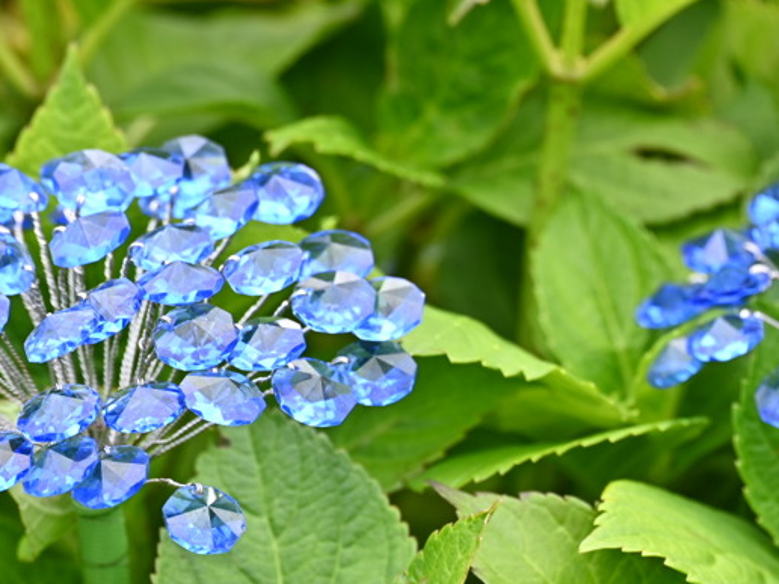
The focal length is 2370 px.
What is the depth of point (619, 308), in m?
0.577
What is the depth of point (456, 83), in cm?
61.7
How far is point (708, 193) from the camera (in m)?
0.621
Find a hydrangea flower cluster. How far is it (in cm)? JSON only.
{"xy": [91, 328], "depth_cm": 45.3}
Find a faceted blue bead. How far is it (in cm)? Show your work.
Pixel: (89, 181)
Opposite edges: (38, 174), (133, 189)
Span in the image = √((133 - 38)² + (189 - 174)²) = 96 px
Actual span ≈ 2.0 cm
Depth = focal length · actual span / span in the image = 2370 · 2.0 / 96 = 49.4 cm
